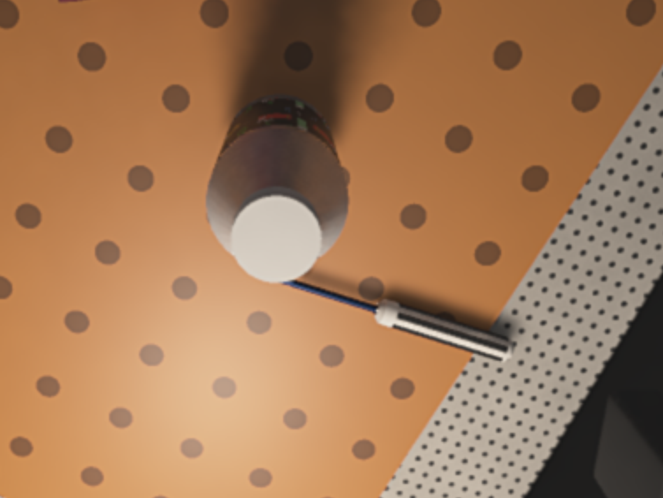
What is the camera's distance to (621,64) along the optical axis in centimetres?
40.3

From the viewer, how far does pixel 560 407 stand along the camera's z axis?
18.32 inches

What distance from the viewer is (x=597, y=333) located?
0.45 m

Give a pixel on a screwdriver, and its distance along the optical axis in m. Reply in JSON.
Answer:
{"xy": [424, 324], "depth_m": 0.425}

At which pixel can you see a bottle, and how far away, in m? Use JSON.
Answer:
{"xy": [278, 185], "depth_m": 0.273}

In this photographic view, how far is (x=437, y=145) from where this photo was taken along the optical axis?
410 millimetres

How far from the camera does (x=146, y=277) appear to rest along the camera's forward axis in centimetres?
42.3
